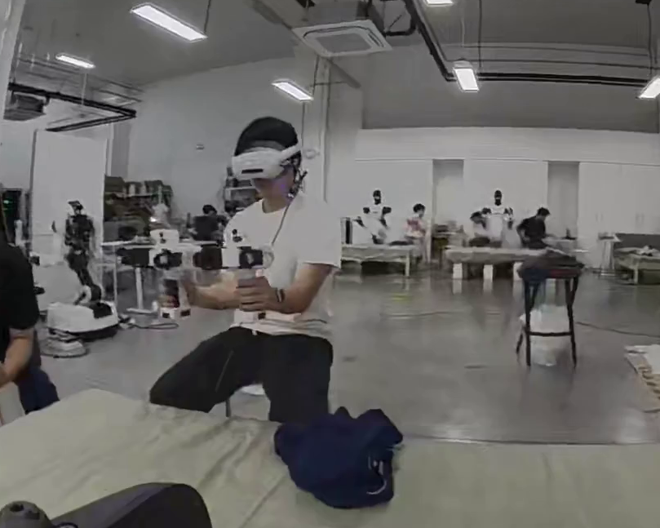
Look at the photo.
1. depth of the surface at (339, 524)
0.71 meters
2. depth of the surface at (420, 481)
0.83 meters
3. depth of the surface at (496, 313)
4.73 meters
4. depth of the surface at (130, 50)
10.19 meters
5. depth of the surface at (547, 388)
2.46 meters
